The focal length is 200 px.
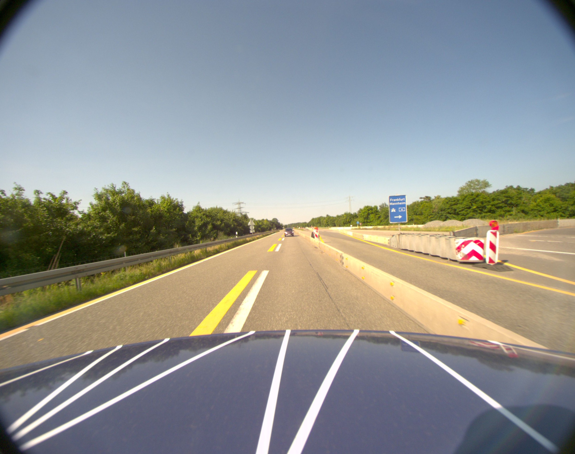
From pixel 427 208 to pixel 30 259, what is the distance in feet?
245

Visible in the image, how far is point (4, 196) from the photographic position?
878 centimetres

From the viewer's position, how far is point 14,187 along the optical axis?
792cm

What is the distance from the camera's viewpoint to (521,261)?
7.35 metres

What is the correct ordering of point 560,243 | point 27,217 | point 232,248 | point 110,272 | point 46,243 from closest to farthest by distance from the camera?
point 110,272 → point 46,243 → point 27,217 → point 560,243 → point 232,248

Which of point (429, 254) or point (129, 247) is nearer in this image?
point (429, 254)

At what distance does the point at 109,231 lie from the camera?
11.4 metres

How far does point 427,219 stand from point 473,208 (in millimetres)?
10985

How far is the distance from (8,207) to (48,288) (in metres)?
7.10

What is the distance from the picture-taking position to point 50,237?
850 centimetres

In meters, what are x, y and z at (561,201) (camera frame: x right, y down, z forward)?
(67.27, -6.77, 49.85)

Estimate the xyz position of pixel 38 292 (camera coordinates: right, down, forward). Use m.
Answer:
(-5.31, 1.35, 4.29)

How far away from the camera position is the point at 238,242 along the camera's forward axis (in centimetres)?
1955

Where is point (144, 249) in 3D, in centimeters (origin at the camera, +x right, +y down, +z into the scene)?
(-884, 123, 1243)

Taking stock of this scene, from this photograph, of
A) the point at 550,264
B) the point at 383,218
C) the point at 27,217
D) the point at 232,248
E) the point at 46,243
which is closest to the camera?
the point at 550,264

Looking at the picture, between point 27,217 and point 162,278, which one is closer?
point 162,278

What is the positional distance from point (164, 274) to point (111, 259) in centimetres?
516

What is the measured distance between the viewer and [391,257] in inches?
391

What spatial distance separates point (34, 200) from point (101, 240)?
12.3 ft

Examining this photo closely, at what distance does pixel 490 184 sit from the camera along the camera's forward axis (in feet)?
168

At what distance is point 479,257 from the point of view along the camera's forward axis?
21.9 feet

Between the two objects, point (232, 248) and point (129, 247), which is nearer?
point (129, 247)

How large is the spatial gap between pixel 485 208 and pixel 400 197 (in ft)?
168
